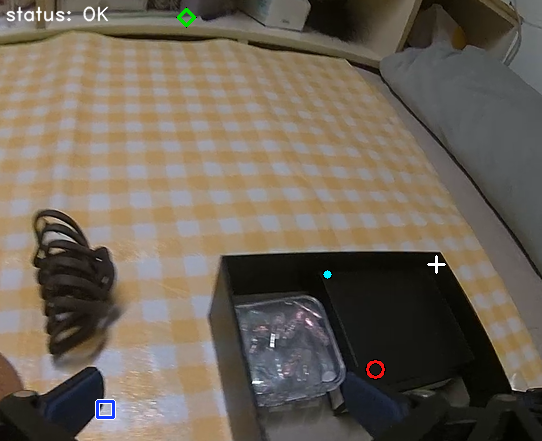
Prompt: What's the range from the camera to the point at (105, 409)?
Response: about 7.9 in

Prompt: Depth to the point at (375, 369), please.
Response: about 8.8 in

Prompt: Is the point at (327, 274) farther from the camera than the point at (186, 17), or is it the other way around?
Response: the point at (186, 17)

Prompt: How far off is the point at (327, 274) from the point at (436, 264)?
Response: about 4.1 in

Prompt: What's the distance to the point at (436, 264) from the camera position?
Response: about 11.8 in

